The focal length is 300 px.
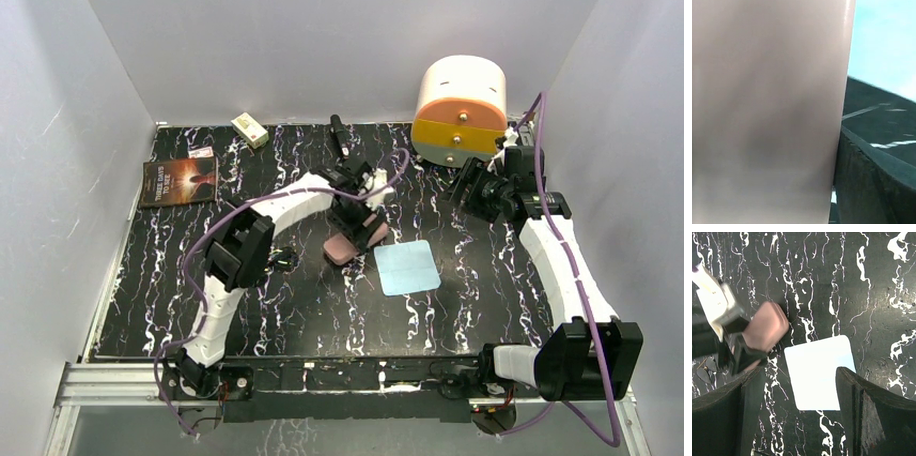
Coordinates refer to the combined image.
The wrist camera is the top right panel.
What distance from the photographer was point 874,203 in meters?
0.09

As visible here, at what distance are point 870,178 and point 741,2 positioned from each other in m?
0.07

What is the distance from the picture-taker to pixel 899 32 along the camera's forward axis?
158mm

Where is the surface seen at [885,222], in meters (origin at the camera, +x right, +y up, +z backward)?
(0.021, -0.029, -0.087)

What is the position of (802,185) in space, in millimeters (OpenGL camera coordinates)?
(-1, -31, -133)

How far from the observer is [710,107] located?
0.11 meters

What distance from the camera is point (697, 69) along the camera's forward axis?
0.331 ft

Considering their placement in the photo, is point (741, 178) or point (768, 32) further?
point (741, 178)

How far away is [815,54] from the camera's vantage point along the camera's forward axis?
0.10 m

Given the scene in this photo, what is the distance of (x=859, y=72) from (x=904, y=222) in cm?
9.9

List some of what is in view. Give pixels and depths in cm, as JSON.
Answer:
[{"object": "case", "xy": [748, 72], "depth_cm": 10.3}]

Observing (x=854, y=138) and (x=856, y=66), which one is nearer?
(x=854, y=138)

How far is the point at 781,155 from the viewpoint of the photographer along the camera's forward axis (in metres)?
0.12

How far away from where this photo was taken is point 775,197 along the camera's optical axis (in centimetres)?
13.5

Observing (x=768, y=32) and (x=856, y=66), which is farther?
(x=856, y=66)

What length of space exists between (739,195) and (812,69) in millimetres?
66

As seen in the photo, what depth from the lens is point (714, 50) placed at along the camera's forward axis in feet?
0.32

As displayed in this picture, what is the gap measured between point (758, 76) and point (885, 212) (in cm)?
5.7
